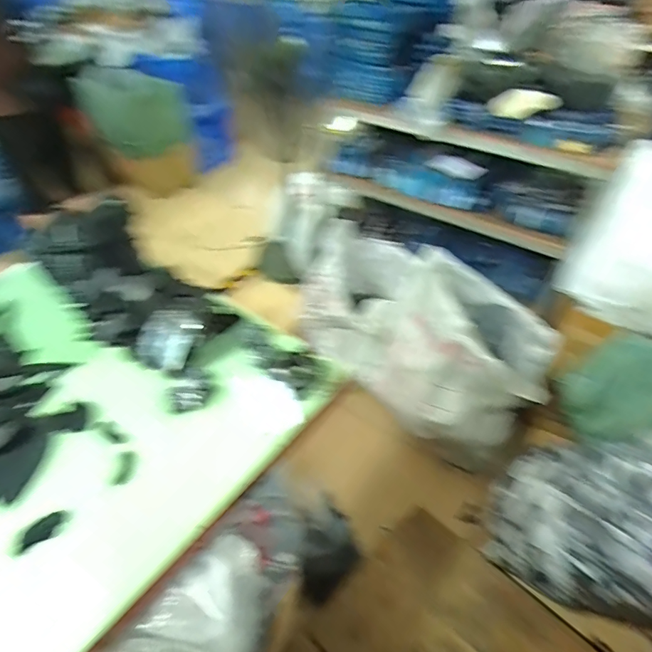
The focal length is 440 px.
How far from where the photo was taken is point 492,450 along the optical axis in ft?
5.184

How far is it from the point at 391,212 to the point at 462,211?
0.340 m

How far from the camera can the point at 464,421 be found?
1.593 metres

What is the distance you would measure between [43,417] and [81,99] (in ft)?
6.992

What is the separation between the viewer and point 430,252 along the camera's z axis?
166.5cm

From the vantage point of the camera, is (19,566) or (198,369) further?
(198,369)

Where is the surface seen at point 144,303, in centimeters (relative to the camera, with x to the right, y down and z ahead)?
(-45.8, -5.6, 110.8)

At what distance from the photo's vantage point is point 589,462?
129.5 centimetres

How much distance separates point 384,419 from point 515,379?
1.615ft

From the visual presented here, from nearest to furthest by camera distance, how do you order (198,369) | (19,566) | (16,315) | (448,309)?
1. (19,566)
2. (198,369)
3. (16,315)
4. (448,309)

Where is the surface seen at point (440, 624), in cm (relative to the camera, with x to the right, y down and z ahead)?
(31.0, 81.0, 119.4)

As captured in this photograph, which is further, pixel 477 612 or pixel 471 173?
pixel 471 173

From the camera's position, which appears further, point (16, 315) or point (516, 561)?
point (516, 561)

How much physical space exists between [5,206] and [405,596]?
95.24 inches

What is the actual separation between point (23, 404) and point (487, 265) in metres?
1.578

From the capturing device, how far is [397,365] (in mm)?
1660

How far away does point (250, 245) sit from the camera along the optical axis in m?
2.437

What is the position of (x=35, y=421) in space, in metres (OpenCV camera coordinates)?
(-0.581, 0.190, 0.881)

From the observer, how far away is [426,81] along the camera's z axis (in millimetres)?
1522

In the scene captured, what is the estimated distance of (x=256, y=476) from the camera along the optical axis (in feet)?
2.794

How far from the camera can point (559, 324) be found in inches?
60.83

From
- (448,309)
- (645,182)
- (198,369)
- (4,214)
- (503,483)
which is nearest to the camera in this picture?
(198,369)

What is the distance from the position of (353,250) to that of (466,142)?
0.583 meters
